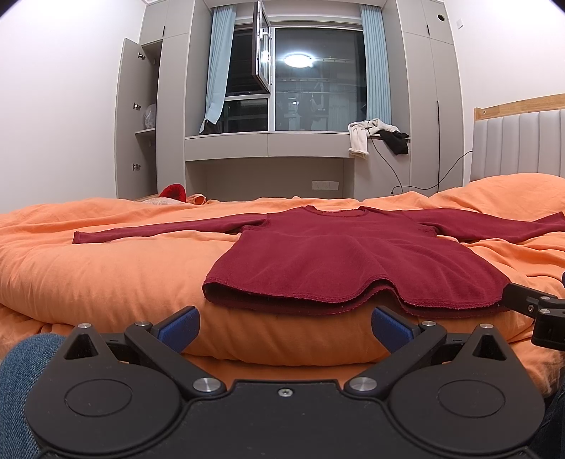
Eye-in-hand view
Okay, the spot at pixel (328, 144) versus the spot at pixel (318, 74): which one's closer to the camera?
That's the spot at pixel (328, 144).
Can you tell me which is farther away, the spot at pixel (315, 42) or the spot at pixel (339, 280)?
The spot at pixel (315, 42) is further away.
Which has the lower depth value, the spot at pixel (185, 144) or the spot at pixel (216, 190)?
The spot at pixel (185, 144).
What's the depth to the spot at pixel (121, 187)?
It's 1.89 metres away.
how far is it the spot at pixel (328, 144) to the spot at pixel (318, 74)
The distance is about 1.21 metres.
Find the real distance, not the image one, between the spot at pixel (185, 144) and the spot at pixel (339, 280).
2.06 metres
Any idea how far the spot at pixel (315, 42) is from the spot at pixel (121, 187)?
Approximately 2.45 metres.
